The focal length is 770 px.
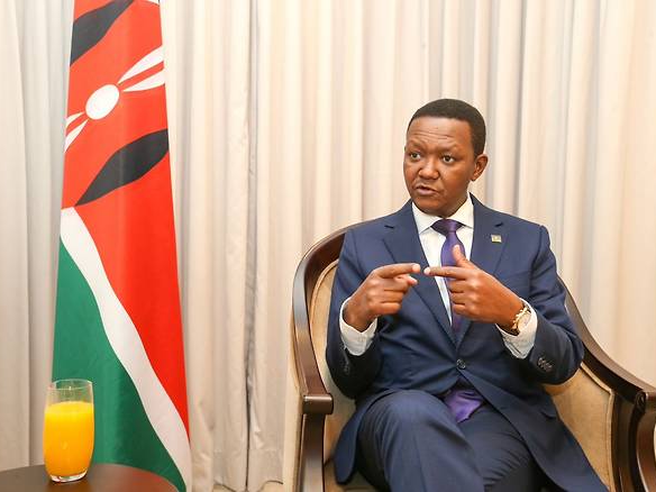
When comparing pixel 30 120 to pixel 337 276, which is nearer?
pixel 337 276

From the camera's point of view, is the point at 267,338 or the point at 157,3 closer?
the point at 157,3

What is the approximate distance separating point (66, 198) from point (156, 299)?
1.23 feet

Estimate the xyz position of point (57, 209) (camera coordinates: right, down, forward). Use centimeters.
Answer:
(-91, -12, 256)

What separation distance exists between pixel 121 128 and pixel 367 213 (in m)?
1.02

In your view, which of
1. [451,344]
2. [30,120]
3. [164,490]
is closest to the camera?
[164,490]

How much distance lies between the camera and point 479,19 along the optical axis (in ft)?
9.01

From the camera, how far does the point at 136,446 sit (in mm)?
2104

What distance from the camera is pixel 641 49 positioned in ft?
8.96

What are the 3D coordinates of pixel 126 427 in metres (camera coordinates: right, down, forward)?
(-0.55, 0.50, 2.09)

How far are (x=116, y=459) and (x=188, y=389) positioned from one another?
2.13ft

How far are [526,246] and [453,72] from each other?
3.25 feet

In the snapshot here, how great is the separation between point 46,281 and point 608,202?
6.38 feet

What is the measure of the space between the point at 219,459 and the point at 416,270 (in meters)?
1.49

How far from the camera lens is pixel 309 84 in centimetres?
275

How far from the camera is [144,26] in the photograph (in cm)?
214

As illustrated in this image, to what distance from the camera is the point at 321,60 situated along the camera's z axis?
269 cm

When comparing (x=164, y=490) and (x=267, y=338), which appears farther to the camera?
(x=267, y=338)

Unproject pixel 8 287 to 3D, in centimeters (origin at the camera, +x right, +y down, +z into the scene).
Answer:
(-103, 13, 247)

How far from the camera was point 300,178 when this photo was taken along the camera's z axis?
2.71 meters

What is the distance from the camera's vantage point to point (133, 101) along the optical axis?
6.97ft

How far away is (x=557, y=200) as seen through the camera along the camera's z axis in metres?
2.83

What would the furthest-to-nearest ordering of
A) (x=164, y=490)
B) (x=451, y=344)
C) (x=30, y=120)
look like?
(x=30, y=120) → (x=451, y=344) → (x=164, y=490)
